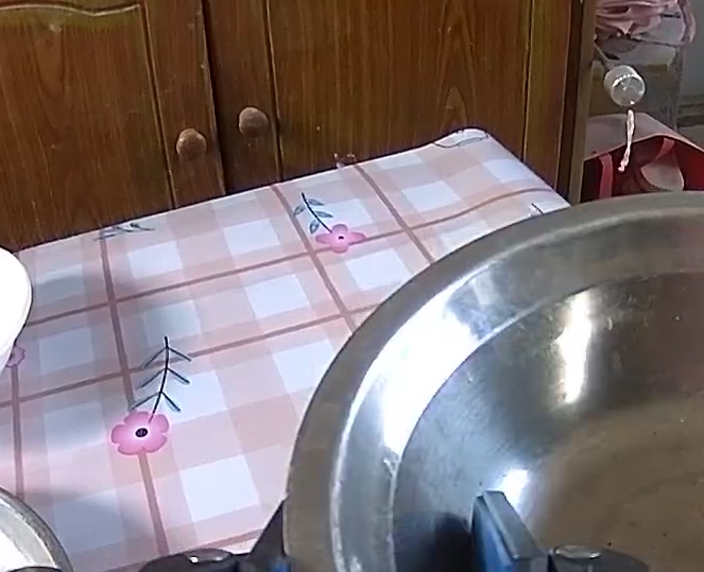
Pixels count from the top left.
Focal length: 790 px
Q: From where this photo was taken, how far away is point (164, 230)? Tell me briefly.
A: It's about 55.4 centimeters away.
Q: Identify whichever of the large steel bowl seen at (700, 358) and the checked table seen at (233, 294) lies farther from the camera. Tell me briefly.
A: Looks like the checked table.
Q: So how far away from us is the wooden cabinet seen at (105, 71) in this picture? Tell me briefly.
A: It's about 65.7 centimeters away.
Q: Is point (44, 414) in front of point (415, 122), as seen from the camera?
A: yes
Q: So which is further, point (603, 471) or point (254, 184)? Tell me briefly.
A: Point (254, 184), it's more distant.
Q: How far off is point (456, 394) from whoever took this picture? Tell me briefly.
A: The depth is 16.4 centimeters.
Q: What's the camera depth reading for point (425, 81)? Tell me briefly.
A: Depth: 76.3 centimeters.
Q: Please estimate how far the large steel bowl seen at (700, 358) lies from the checked table seen at (233, 294). Tell me briefly.
A: 35.3 centimeters or so.
